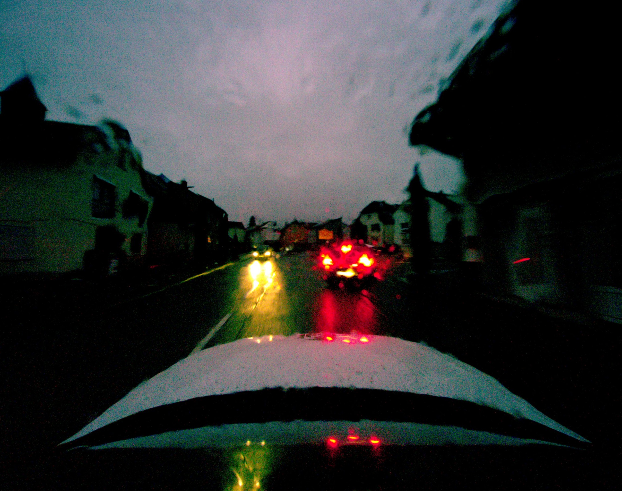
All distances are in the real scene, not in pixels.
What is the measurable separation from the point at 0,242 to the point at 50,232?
171 cm

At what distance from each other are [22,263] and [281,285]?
11.7 metres

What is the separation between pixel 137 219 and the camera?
17.1 meters

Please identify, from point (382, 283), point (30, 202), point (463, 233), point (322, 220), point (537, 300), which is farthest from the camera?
point (322, 220)

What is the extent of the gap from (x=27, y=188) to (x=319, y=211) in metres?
25.5

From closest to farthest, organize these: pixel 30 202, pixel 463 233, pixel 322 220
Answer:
1. pixel 463 233
2. pixel 30 202
3. pixel 322 220

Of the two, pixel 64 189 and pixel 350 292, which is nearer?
pixel 350 292

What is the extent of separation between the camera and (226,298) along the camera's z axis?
23.5ft

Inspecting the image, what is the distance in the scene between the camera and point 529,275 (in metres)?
5.02

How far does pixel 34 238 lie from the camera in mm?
10715

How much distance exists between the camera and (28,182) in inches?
420

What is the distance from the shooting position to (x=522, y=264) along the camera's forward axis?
5204mm

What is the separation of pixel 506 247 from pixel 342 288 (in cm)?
468

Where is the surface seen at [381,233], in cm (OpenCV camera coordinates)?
(1407, -238, 4685)

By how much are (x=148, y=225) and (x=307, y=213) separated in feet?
59.9

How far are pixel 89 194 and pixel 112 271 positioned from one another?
4.40 metres

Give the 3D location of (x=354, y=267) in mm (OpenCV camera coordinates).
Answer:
(1540, 782, 8335)

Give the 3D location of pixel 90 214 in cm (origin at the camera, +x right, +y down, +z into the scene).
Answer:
(-1127, -156, 1215)

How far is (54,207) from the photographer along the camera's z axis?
1097 cm

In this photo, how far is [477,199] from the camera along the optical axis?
6.27m

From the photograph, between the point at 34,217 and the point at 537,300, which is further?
the point at 34,217

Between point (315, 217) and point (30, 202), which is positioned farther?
point (315, 217)

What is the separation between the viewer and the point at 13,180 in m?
10.5
